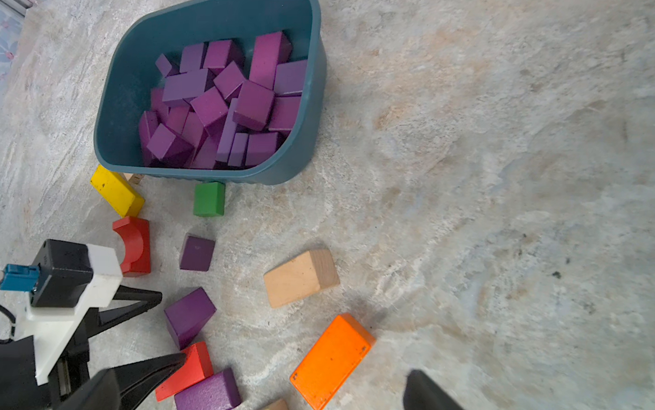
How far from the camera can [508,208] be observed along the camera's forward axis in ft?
0.834

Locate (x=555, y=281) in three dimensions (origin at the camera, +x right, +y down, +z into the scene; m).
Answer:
(0.145, 0.047, 0.240)

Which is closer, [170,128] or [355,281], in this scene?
[355,281]

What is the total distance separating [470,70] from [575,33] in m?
0.066

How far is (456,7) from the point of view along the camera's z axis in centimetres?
29.3

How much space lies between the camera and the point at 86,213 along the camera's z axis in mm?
384

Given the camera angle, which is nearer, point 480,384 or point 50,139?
point 480,384

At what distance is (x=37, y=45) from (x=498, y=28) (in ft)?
2.533

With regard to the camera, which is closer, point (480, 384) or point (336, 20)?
point (480, 384)

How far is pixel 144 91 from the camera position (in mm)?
340

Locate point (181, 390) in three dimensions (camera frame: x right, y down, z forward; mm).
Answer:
(-139, 165, 279)

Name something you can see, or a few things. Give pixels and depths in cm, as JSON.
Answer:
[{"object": "orange block", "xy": [333, 361], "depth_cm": 23.7}, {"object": "dark teal plastic storage bin", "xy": [208, 19], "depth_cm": 29.5}, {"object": "speckled purple brick", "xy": [206, 398], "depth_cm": 27.0}, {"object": "red wedge-shaped block", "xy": [187, 371], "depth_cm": 28.0}, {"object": "red arch block", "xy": [133, 244], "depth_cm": 33.0}, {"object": "green wooden cube", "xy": [210, 200], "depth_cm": 31.2}]

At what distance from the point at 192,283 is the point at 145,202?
0.122 metres

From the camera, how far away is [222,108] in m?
0.302

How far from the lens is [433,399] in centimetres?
8.7

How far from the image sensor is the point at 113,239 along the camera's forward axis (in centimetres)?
36.1

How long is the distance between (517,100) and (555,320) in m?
0.145

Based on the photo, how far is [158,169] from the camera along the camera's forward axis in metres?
0.264
